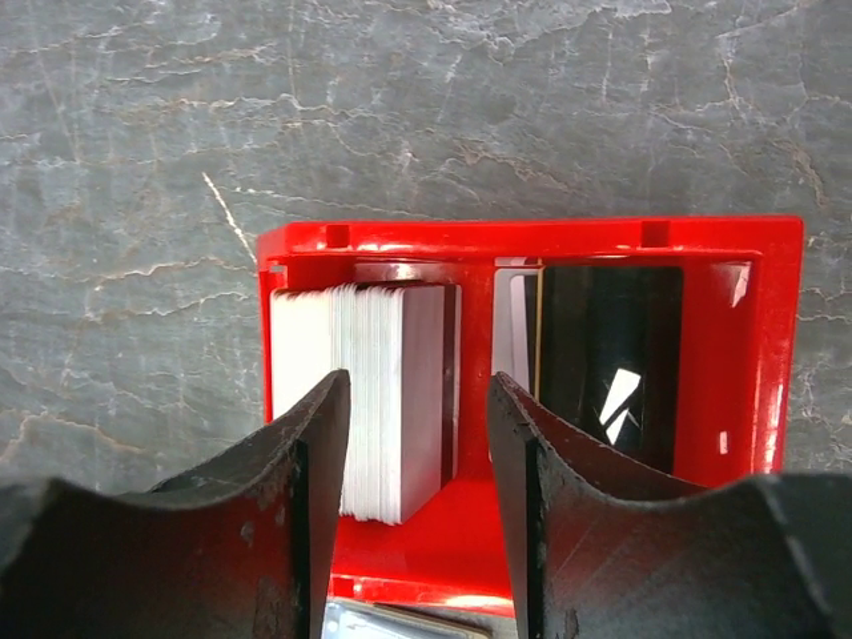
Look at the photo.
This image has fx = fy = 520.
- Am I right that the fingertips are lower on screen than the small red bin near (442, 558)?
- Nope
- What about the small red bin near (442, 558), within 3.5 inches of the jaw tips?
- Yep
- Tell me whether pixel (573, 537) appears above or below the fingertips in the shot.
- Below
